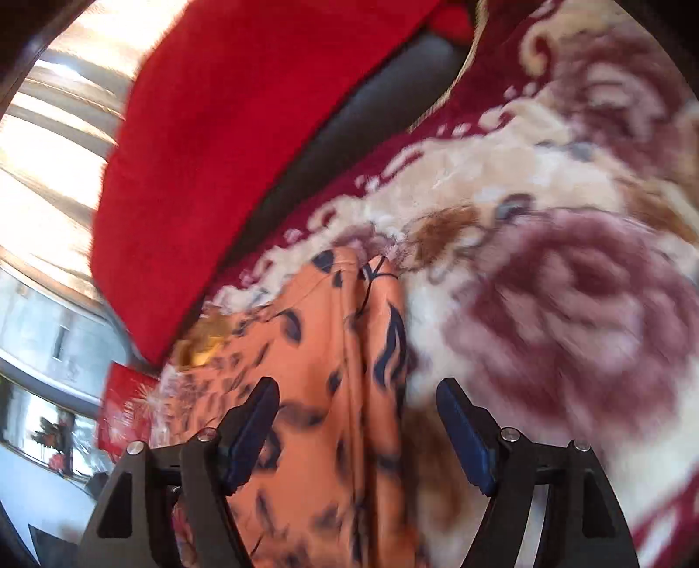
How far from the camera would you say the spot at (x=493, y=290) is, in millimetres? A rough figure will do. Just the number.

124

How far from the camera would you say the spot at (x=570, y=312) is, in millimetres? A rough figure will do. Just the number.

94

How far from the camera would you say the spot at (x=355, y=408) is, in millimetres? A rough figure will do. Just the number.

112

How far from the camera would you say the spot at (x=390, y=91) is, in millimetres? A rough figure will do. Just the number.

252

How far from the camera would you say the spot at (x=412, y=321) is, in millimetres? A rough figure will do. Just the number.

148

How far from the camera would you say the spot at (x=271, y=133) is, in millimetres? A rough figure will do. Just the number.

312

